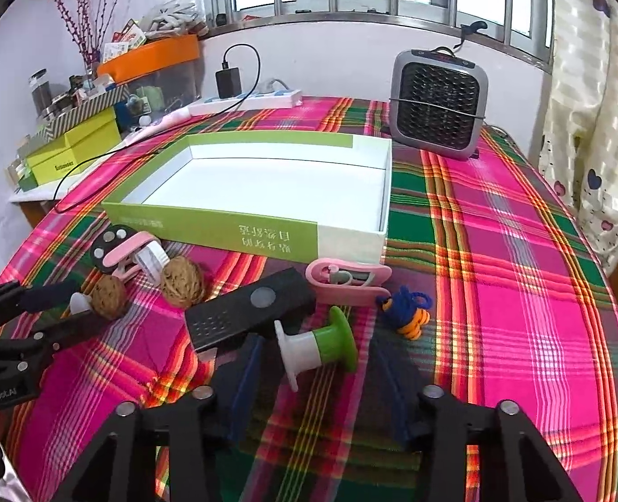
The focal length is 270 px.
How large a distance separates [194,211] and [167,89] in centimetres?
60.5

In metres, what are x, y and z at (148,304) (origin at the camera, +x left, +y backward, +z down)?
(0.108, -0.156, 0.034)

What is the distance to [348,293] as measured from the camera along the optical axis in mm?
142

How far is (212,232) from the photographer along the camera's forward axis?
17.7 cm

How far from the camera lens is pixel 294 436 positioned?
0.100m

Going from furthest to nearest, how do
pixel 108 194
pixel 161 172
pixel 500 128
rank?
1. pixel 500 128
2. pixel 108 194
3. pixel 161 172

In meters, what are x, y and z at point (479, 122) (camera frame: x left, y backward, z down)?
(-0.197, -0.245, -0.156)

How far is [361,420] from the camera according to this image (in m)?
0.104

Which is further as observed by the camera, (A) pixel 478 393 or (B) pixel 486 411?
(A) pixel 478 393

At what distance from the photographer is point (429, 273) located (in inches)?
6.49

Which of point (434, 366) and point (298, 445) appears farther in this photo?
point (434, 366)

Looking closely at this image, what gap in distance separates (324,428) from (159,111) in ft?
2.397

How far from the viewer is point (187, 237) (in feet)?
0.615

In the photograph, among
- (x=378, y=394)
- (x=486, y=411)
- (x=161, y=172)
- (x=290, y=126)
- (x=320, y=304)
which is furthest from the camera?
(x=290, y=126)

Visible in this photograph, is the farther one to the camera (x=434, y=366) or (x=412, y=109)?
(x=412, y=109)

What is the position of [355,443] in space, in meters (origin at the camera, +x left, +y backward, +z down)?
(-0.020, -0.096, 0.084)

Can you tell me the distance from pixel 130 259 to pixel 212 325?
10.2 centimetres

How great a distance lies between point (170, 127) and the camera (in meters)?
0.460

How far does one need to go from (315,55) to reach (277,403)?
695mm

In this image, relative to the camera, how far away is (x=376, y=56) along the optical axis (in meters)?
0.498

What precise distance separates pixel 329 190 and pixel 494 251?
0.150 m

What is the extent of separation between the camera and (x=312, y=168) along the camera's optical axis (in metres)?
0.265

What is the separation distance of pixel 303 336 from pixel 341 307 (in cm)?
4.6
